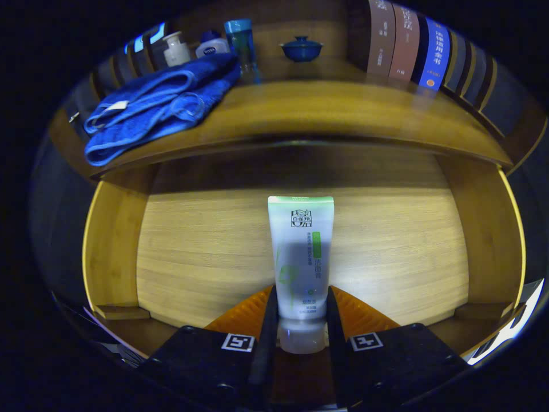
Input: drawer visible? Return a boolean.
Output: True
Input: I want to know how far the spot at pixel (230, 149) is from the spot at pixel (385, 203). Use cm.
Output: They're about 19.1cm apart.
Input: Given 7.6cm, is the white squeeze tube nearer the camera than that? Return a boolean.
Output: False
